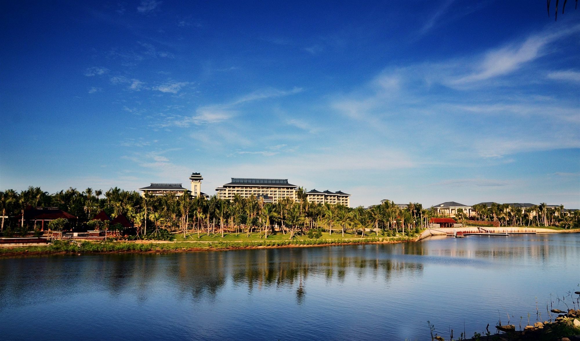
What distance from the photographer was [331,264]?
242 feet

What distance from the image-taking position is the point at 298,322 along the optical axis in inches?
1459

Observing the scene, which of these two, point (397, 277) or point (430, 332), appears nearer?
point (430, 332)

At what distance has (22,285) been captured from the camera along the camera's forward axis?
2032 inches

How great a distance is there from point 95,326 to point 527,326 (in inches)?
1568

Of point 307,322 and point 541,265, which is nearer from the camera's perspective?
point 307,322

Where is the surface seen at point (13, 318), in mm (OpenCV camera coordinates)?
(-28855, 15448, 37625)

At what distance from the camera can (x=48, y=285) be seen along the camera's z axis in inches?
2039

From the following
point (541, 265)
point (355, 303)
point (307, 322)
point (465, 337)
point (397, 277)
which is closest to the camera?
point (465, 337)

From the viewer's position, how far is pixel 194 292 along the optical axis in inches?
1921

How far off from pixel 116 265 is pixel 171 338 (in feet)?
146

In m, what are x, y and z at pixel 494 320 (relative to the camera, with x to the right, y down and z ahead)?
(20.37, 14.99, 35.94)

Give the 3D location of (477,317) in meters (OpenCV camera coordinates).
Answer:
(19.32, 15.18, 37.19)

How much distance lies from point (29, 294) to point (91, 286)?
725cm

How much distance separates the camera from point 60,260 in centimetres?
7431

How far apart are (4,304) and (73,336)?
1648cm

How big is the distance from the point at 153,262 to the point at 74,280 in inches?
788

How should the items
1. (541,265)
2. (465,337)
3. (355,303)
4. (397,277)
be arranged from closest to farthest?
(465,337), (355,303), (397,277), (541,265)

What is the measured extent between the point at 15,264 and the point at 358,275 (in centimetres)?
6430

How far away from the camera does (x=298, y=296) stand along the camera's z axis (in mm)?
47844

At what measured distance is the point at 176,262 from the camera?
74.9 metres

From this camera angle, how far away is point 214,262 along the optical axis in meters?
74.9

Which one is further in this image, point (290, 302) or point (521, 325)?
point (290, 302)
